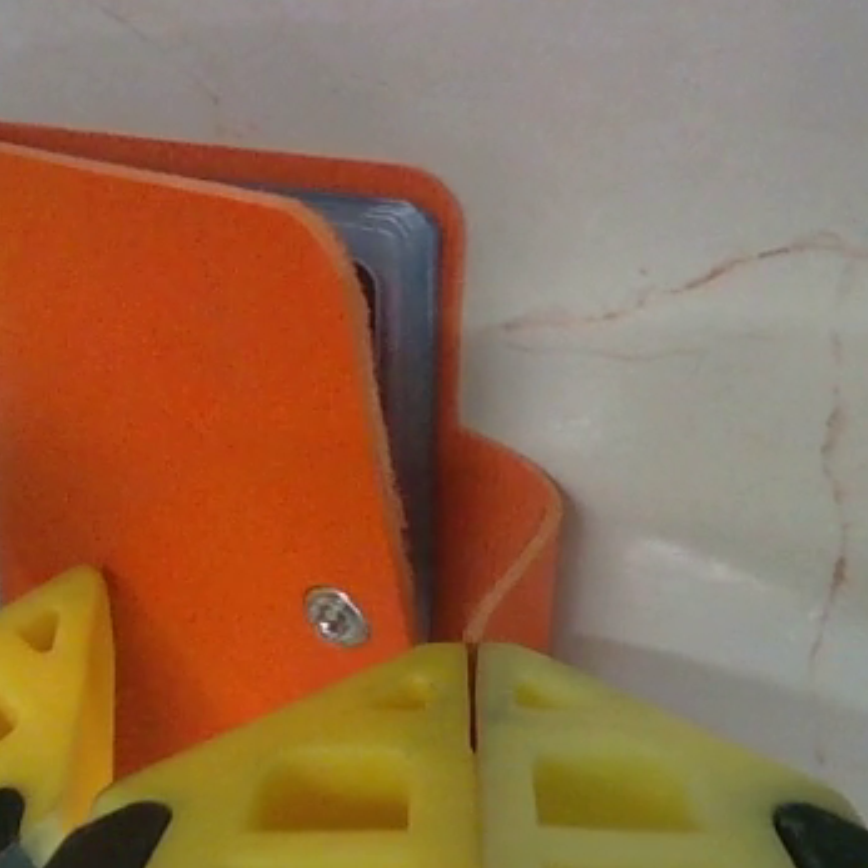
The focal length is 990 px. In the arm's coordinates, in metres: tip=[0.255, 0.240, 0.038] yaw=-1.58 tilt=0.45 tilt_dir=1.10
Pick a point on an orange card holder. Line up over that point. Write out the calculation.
Orange card holder: at (176, 391)
Spot straight below the gripper: (536, 603)
Offset right in the picture ≈ -0.040 m
Offset up in the picture ≈ 0.022 m
Picture right, in the arm's axes = (cos(yaw), sin(yaw)) = (cos(-1.58), sin(-1.58)) = (-0.009, -1.000)
Picture up, in the arm's axes = (-sin(yaw), cos(yaw)) = (1.000, -0.009)
Move = offset right × picture right + offset up × picture up = -0.040 × (-0.009, -1.000) + 0.022 × (1.000, -0.009) = (0.022, 0.040) m
New position = tip + move = (0.255, 0.240) + (0.022, 0.040) = (0.277, 0.280) m
Distance to move = √(0.022² + 0.040²) = 0.046 m
Lined up already (within 0.02 m)? 0.046 ≥ 0.02, so no
